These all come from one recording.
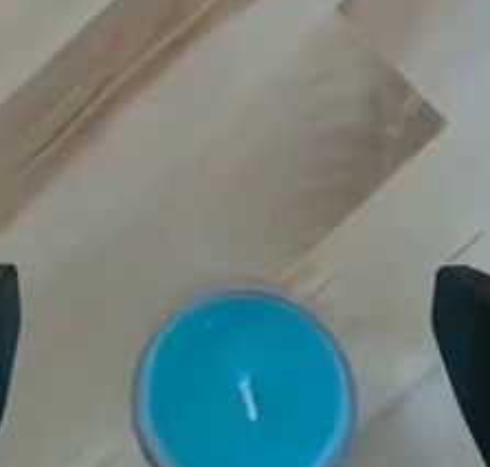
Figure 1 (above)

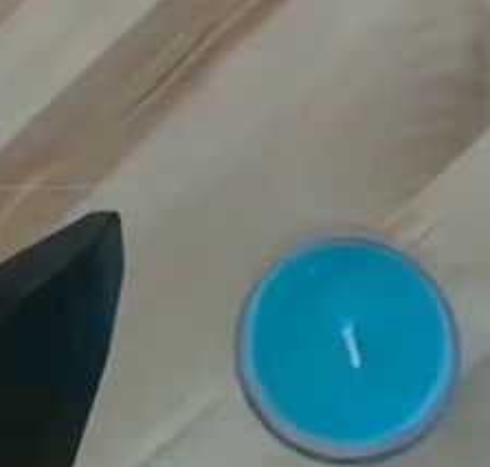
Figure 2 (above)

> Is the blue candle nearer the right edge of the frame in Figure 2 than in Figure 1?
yes
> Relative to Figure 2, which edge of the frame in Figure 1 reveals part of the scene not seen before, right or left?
right
